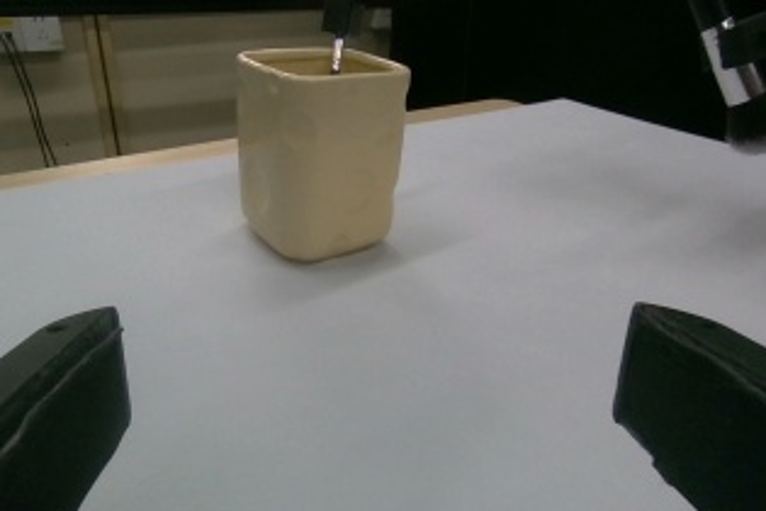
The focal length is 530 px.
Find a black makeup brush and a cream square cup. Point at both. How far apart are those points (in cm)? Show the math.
Black makeup brush: pixel (764, 122), depth ≈ 31.6 cm
Cream square cup: pixel (319, 120), depth ≈ 26.9 cm
Offset across the image ≈ 26.9 cm
Depth offset = 31.6 − 26.9 = 4.7 cm
Straight-line distance = √(offset across the image² + depth offset²) = √(26.9² + 4.7²) = 27.3 cm
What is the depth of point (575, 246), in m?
0.356
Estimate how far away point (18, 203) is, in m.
0.378
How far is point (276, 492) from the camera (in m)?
0.189
